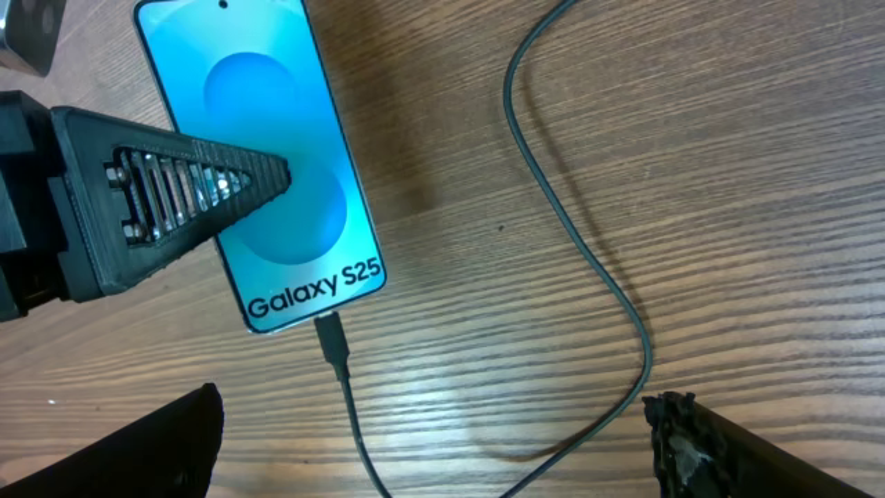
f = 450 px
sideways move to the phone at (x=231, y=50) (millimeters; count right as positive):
-86
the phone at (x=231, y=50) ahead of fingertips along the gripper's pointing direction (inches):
5
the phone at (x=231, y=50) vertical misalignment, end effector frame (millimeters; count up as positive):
69
